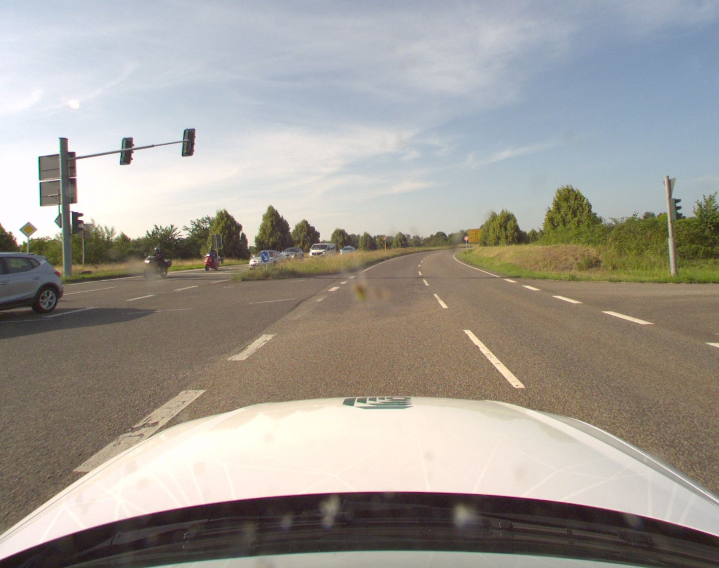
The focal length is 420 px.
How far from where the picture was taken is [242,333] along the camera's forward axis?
7823 millimetres

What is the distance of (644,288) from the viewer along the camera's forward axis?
13.8 metres

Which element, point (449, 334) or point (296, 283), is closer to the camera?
point (449, 334)

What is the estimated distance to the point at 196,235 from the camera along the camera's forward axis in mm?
72563

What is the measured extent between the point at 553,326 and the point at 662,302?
4846 mm

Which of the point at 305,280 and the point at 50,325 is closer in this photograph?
the point at 50,325

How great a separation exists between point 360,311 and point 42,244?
8531cm

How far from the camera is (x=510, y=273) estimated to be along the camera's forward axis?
20982mm

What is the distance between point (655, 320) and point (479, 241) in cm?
6601

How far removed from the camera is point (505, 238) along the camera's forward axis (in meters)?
51.0

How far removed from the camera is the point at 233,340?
725 cm

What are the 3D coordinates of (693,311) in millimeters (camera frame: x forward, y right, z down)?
(9171, 7448, 583)

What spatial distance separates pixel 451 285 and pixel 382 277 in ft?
17.6

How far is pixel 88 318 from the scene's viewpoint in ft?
32.6

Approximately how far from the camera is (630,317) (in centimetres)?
869

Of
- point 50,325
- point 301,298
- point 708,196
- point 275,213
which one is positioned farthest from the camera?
point 275,213

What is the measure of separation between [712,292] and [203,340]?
14.0m

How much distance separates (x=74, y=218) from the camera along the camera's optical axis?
21.7 m

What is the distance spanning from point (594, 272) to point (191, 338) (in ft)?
64.2

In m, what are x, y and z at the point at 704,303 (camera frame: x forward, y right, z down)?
(10.09, 8.50, 0.46)

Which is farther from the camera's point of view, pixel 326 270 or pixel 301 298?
pixel 326 270

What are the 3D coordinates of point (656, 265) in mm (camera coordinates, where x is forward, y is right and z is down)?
(19066, 13899, -869)

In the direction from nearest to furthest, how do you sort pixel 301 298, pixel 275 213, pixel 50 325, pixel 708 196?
1. pixel 50 325
2. pixel 301 298
3. pixel 708 196
4. pixel 275 213
